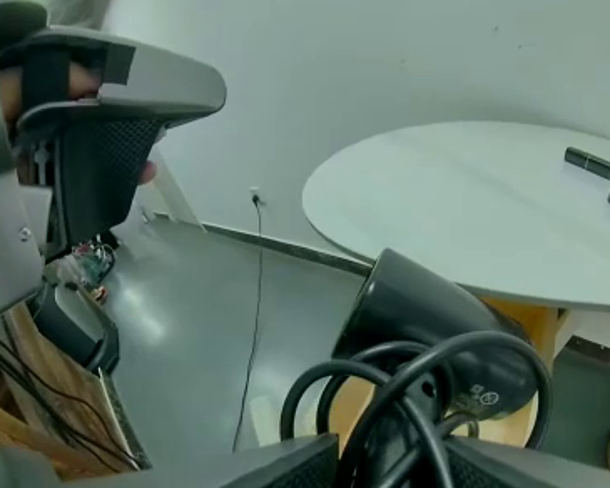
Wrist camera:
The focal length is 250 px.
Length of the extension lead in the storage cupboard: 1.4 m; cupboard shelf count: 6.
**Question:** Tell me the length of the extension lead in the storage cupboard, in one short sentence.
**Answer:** The extension lead in the storage cupboard is 1.4 m long.

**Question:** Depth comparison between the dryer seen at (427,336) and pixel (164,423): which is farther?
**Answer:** pixel (164,423)

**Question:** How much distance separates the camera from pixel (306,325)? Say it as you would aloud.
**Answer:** one hundred twenty centimetres

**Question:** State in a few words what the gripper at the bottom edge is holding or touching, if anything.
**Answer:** A black hair dryer with its cord

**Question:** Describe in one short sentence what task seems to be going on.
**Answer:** A gripper seems to be picking up or moving a hair dryer beside a round white table.

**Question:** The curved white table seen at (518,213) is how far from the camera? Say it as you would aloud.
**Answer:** eighteen centimetres

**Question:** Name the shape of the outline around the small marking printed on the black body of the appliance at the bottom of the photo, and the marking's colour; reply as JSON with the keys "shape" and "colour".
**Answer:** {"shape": "circle", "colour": "white"}

